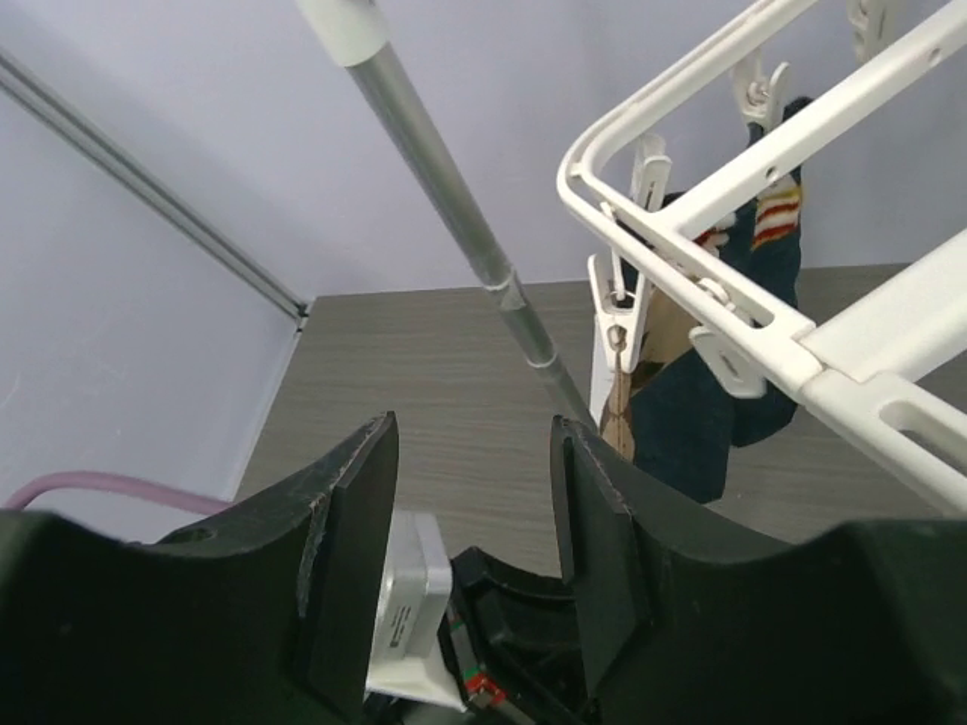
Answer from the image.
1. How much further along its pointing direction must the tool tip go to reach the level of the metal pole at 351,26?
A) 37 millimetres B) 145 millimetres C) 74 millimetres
B)
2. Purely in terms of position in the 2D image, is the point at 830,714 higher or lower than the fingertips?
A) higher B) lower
B)
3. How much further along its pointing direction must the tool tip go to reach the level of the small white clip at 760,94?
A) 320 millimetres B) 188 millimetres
B)
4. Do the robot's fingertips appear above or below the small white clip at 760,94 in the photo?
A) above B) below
B)
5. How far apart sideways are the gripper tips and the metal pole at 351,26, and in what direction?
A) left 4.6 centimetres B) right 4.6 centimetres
A)
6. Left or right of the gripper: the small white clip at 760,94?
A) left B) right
B)
